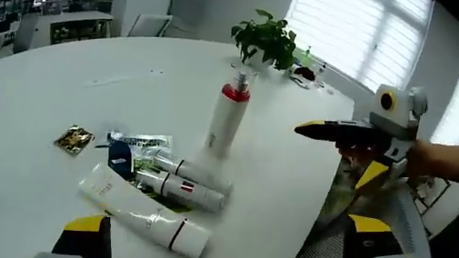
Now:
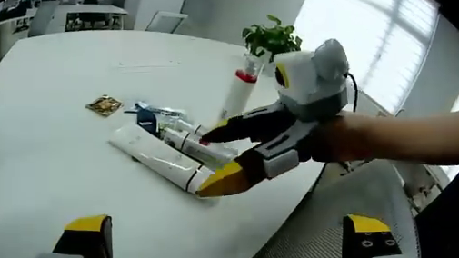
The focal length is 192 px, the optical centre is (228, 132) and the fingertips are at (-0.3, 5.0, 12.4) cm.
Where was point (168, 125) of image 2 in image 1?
[145, 162]
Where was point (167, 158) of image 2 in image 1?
[145, 211]
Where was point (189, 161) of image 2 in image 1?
[171, 214]
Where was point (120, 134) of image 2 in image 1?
[89, 183]
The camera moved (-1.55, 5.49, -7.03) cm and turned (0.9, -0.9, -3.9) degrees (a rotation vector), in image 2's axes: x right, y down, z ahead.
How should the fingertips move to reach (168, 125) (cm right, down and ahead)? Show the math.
Same point in image 1: (145, 162)
Lens distortion: small
Without the rotation = (145, 162) rotated by (-0.9, 0.9, 3.9) degrees = (146, 159)
Disparity in y = 159 − 125 = 34 px
Pixels from centre = 159 − 132 = 27 px
Depth = (focal length × move down − pixels from centre × move ahead) ÷ disparity = (192 × 5.49 − 27 × (-7.03)) ÷ 34 = (1054.08 − (-189.81)) ÷ 34 = 1243.89 ÷ 34 = 36.6 cm
Right of the camera ≈ -11.7 cm
Down from the camera ≈ -1.4 cm
Offset = (right, down, depth) − fingertips = (-11.7, -1.4, 36.6) − (-0.3, 5.0, 12.4) = (-11.4, -6.4, 24.2) cm
If I closed now, would that point be between the fingertips? no
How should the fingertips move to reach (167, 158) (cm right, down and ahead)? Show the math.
Same point in image 1: (145, 211)
Lens distortion: too large to triangulate
Depth by eye ≈ 26.4 cm
Right of the camera ≈ -8.6 cm
Down from the camera ≈ 3.7 cm
Offset = (right, down, depth) − fingertips = (-8.6, 3.7, 26.4) − (-0.3, 5.0, 12.4) = (-8.3, -1.3, 14.0) cm
If I closed now, would that point be between the fingertips? no
